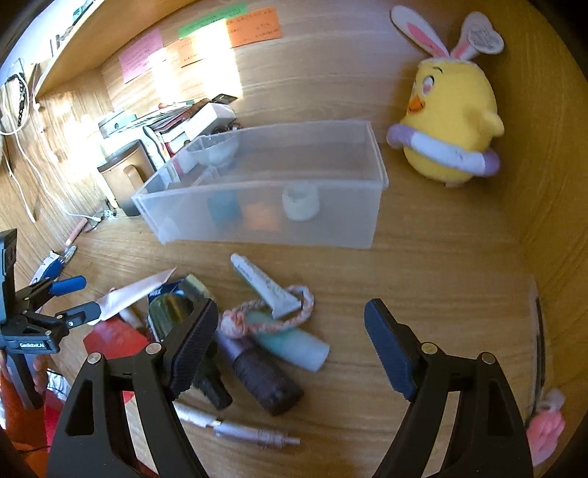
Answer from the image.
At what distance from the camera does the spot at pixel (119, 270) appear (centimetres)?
24.3
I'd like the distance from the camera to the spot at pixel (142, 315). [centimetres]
18.8
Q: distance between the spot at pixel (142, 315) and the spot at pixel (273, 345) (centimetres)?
14.7
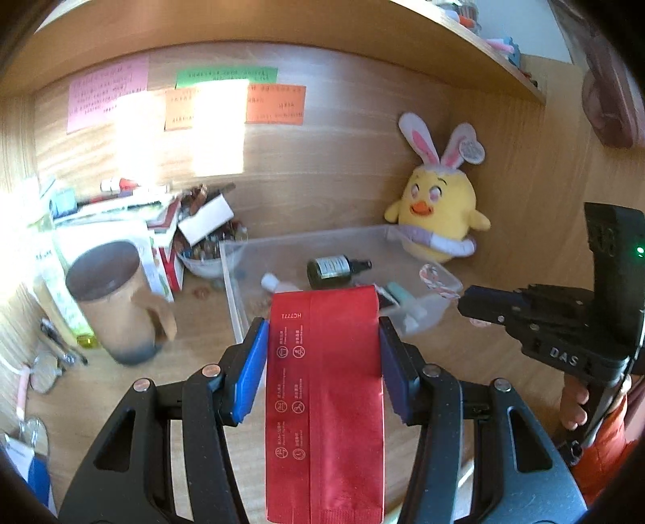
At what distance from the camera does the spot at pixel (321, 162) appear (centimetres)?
38.9
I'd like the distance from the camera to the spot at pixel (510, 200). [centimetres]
33.3
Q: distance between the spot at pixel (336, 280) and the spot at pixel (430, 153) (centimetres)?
29.7
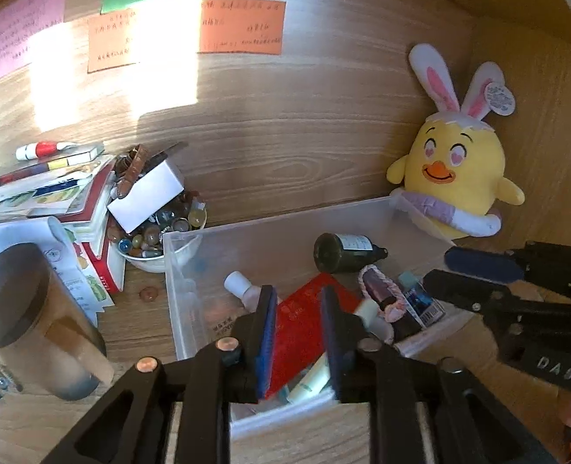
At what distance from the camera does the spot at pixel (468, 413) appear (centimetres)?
4.3
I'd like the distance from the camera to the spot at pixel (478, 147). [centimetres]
25.7
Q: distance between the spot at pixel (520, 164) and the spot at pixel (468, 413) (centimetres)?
39.7
